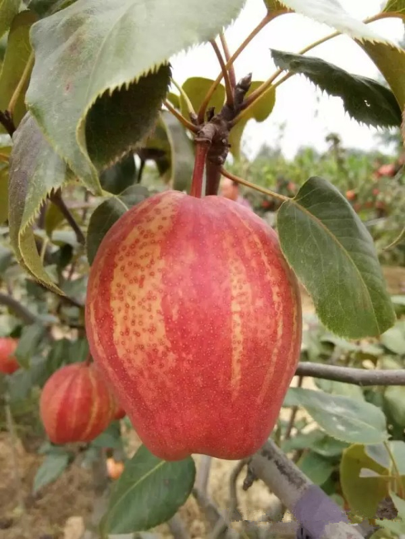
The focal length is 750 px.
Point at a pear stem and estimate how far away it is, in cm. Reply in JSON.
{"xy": [199, 167], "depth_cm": 27.6}
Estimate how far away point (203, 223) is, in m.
0.257
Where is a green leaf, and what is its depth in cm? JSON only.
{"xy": [32, 193], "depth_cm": 22.6}
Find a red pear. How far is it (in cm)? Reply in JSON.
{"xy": [195, 324], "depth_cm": 24.5}
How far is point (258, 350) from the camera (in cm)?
25.0
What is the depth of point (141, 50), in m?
0.199
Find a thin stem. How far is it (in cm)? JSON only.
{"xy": [301, 52], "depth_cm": 29.2}
